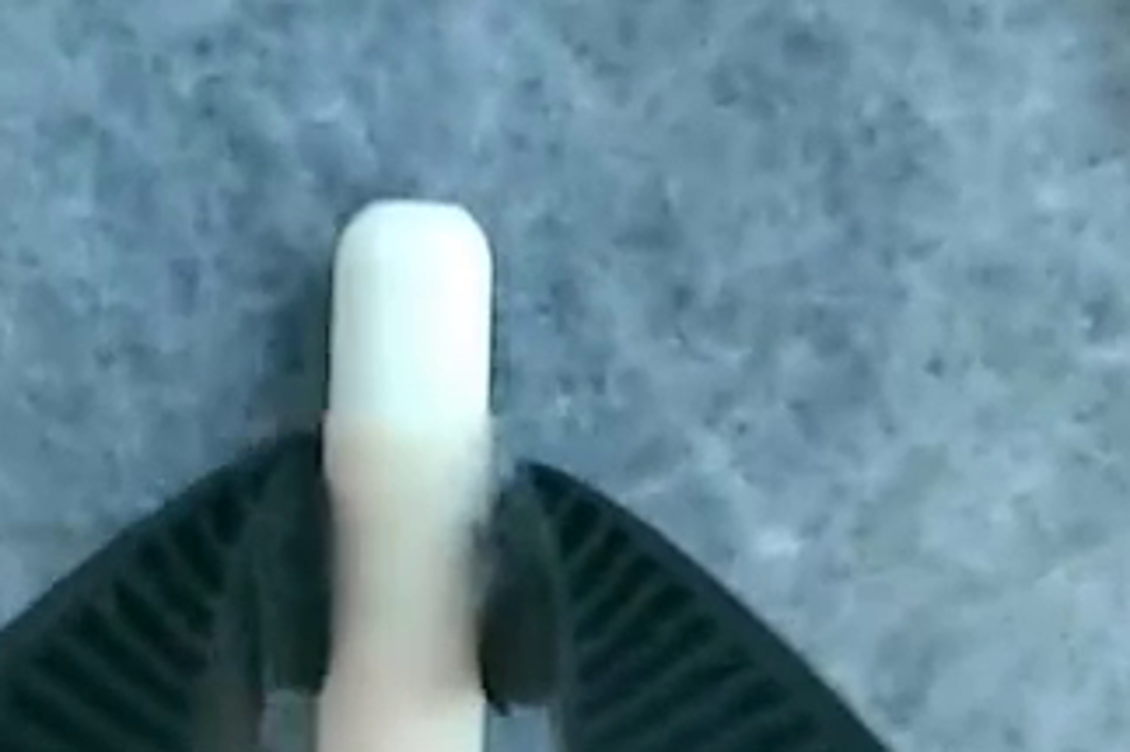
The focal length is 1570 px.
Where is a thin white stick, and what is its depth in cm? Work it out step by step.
Pixel: (404, 309)
Endpoints: (333, 611), (476, 614)
Apparent size = √((476 − 333)² + (614 − 611)²) = 143 px
Physical size ≈ 1.0 cm
Depth = focal length × physical size / apparent size = 1570 × 1.0 / 143 = 11.0 cm
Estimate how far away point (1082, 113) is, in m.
0.119
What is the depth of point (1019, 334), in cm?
12.0
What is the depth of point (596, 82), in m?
0.117
